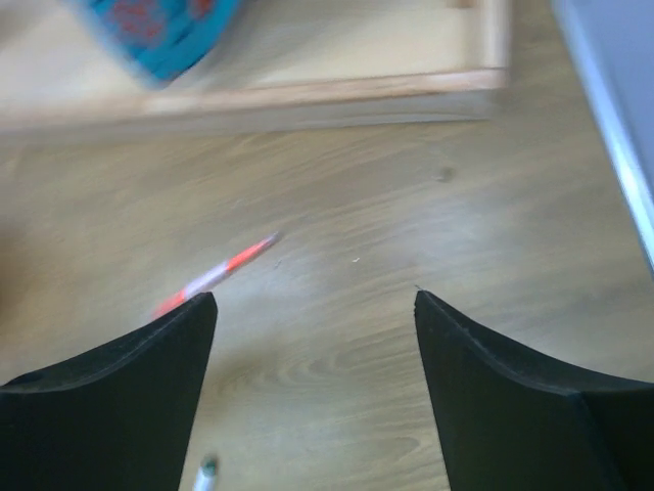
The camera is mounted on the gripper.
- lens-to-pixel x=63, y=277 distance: 41 centimeters
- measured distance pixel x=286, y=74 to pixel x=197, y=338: 30 centimeters
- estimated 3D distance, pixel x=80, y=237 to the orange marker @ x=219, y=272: 16 centimeters
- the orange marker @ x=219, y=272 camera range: 37 centimeters
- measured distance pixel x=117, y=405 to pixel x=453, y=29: 36 centimeters
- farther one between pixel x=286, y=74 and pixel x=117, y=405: Pixel x=286, y=74
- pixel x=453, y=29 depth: 33 centimeters
